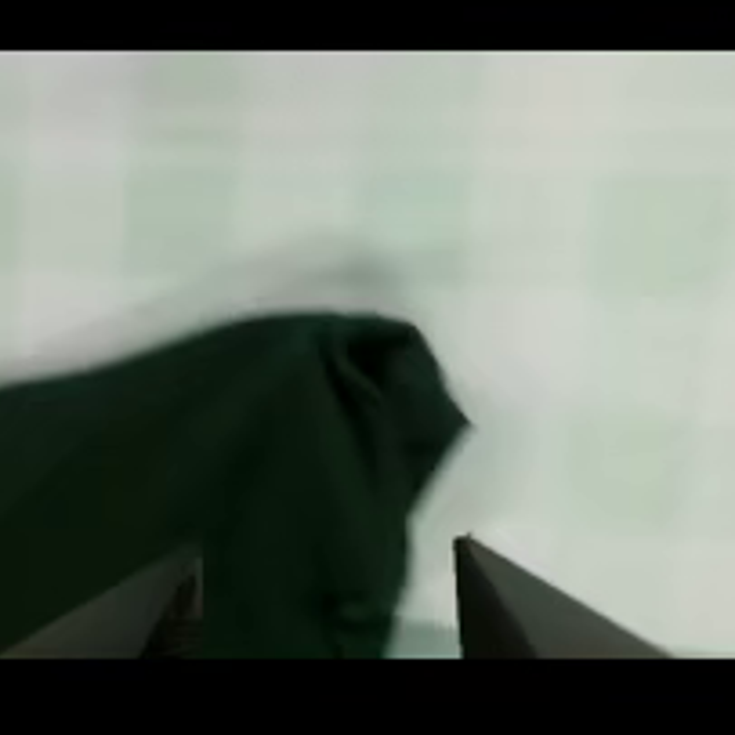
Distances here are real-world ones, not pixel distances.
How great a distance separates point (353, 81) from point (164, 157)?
68mm

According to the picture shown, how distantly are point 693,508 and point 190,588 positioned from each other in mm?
173

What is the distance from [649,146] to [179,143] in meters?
0.151

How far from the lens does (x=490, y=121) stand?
0.879 ft

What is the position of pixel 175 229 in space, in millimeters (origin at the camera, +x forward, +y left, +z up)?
(282, 65, 47)

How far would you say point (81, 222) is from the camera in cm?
28.6

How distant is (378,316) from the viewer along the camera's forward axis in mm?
276

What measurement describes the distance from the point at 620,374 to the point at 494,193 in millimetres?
70

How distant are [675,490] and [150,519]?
6.91 inches

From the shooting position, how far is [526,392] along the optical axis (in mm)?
273

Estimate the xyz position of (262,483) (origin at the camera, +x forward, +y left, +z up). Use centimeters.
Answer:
(28.0, 3.6, -4.0)

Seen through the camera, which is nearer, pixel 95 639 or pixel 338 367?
pixel 95 639

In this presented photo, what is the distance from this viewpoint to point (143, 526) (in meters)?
0.286

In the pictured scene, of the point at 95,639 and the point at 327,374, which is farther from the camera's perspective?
the point at 327,374

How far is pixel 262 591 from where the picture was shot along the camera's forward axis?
0.284m

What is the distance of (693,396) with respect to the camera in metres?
0.268

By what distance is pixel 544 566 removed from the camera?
0.278 metres

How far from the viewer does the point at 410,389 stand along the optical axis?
10.79 inches

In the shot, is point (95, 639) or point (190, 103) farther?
point (190, 103)

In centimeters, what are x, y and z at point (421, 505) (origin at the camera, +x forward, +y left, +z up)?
(28.0, -1.8, -4.7)

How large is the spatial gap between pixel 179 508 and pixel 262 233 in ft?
0.324
